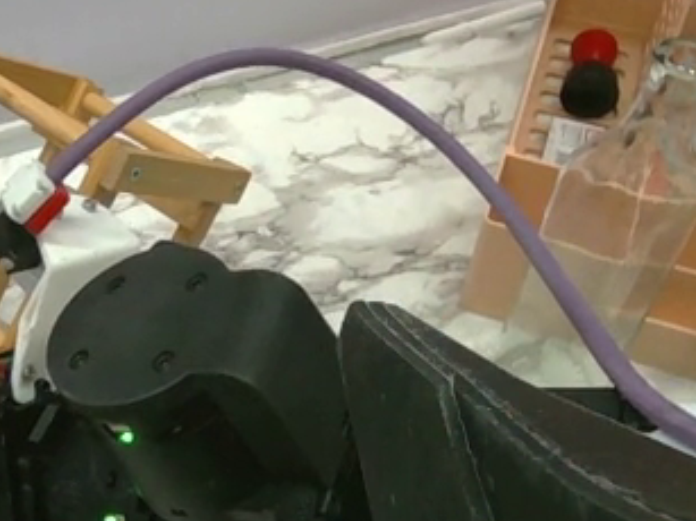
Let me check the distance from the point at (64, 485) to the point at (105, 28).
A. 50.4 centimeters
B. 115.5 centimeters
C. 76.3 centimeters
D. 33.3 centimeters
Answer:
A. 50.4 centimeters
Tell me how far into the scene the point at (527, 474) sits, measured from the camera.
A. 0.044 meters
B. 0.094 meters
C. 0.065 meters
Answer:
B. 0.094 meters
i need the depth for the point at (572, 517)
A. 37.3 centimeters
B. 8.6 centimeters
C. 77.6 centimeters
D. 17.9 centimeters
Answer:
B. 8.6 centimeters
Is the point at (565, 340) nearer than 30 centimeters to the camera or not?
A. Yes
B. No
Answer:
B. No
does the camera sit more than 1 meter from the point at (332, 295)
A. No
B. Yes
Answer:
A. No
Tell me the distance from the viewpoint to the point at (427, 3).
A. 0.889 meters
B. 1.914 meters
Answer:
A. 0.889 meters
